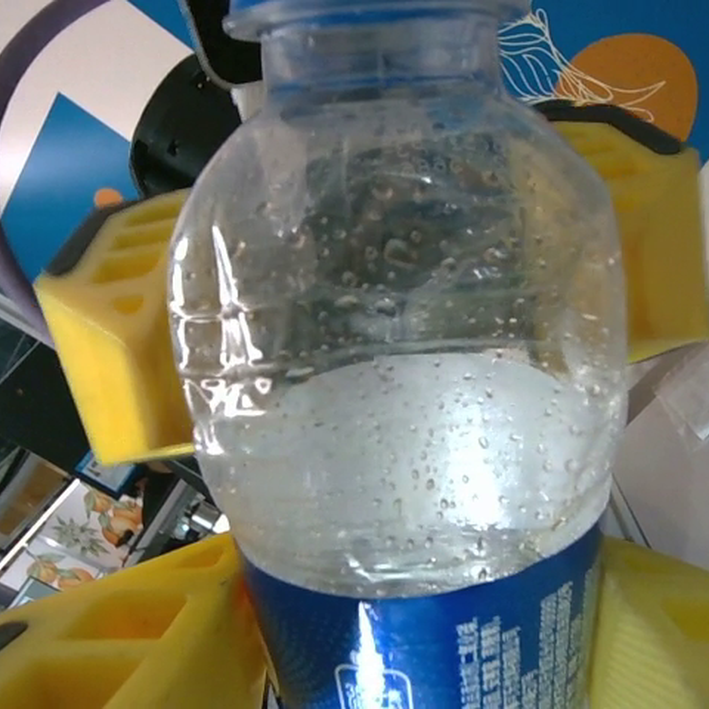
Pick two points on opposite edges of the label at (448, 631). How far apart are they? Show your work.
Actual span ≈ 4.1 cm
Endpoints: (269, 650), (590, 617)
Span in the image = sqrt((590 - 269)^2 + (650 - 617)^2) = 323 px
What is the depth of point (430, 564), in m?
0.062
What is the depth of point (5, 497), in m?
2.629
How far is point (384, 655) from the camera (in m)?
0.064
